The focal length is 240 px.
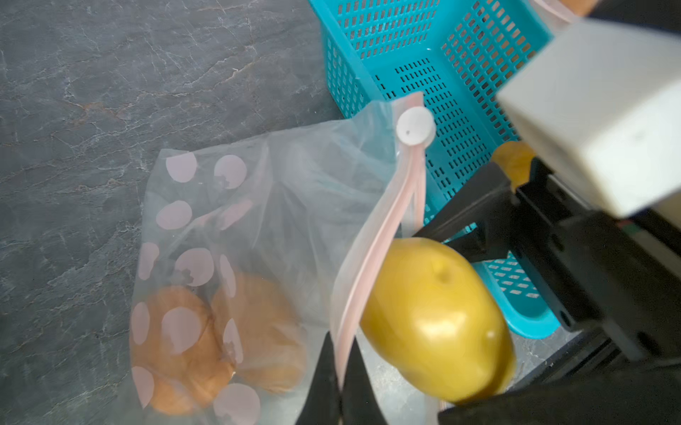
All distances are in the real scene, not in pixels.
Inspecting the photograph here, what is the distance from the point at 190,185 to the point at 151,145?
0.201ft

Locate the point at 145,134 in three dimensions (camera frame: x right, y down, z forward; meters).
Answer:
(-0.200, -0.077, 0.245)

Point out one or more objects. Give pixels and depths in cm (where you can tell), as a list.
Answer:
- white slider (414,127): 10.1 cm
- clear zipper bag (228,228)

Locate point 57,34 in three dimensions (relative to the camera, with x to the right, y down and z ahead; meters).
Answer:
(-0.298, -0.179, 0.252)

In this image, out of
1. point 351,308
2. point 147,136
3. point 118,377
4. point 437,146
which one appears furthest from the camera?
point 437,146

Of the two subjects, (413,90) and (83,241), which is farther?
(413,90)

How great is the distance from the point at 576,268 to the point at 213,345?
0.722 ft

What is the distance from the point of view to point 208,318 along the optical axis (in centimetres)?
18.6

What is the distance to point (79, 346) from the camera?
19.1 centimetres

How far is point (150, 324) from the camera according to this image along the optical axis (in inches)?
6.91

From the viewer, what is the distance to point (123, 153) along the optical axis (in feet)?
0.774

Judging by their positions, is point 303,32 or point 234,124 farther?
point 303,32

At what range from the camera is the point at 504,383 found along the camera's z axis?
95 millimetres

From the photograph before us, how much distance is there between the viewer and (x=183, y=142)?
252 millimetres

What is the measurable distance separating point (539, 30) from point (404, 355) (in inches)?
14.47

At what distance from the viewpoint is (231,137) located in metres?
0.265

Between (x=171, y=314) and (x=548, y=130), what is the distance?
231 millimetres

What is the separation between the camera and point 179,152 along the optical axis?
0.248 meters
